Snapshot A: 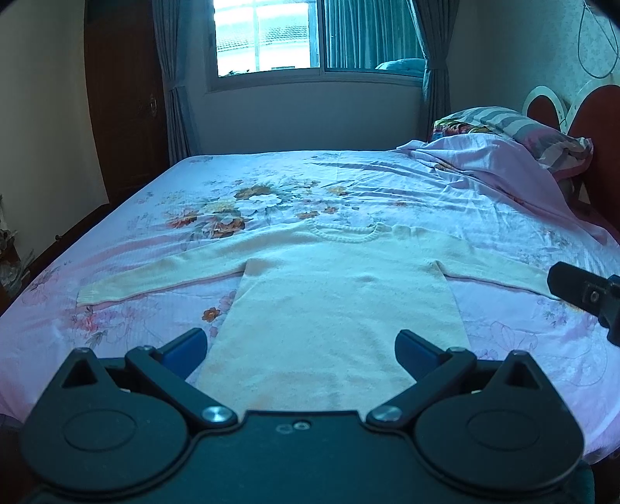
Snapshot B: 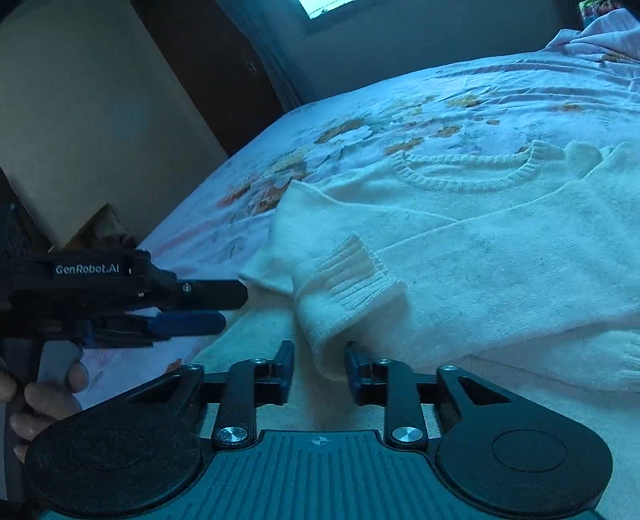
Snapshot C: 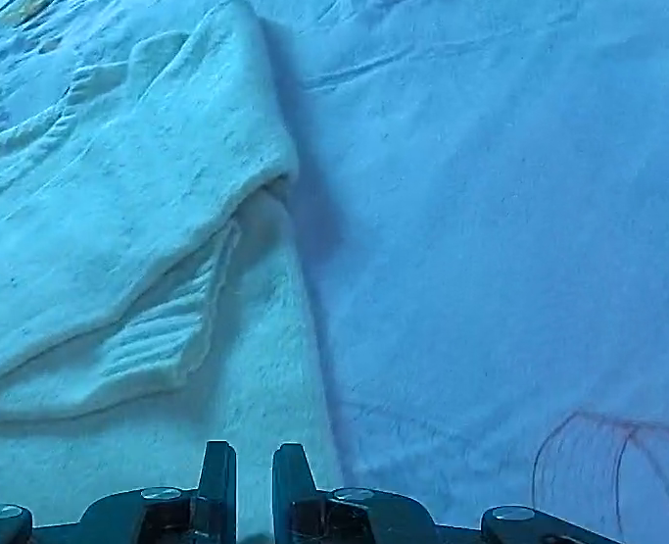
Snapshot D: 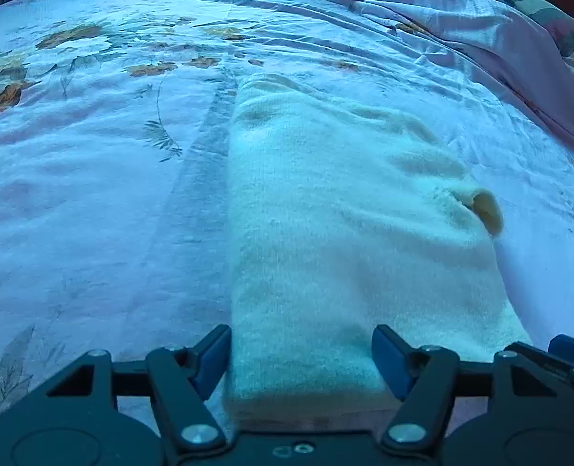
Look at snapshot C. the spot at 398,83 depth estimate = 12 inches
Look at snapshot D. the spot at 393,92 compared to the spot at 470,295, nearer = The spot at 470,295
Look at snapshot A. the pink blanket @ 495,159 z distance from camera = 32 inches
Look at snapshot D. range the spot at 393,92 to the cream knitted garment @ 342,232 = 13 inches
